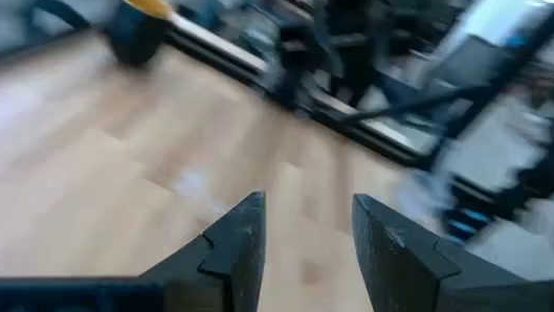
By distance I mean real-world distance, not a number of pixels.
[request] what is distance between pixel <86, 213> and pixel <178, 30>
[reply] ~0.511 metres
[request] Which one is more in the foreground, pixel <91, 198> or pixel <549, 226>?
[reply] pixel <91, 198>
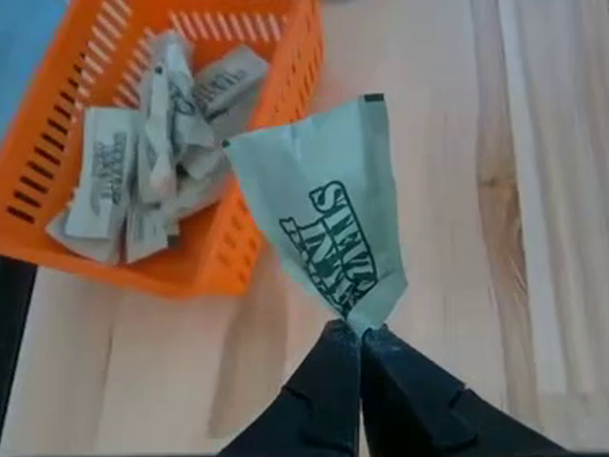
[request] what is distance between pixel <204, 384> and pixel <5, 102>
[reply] ~1.317 metres
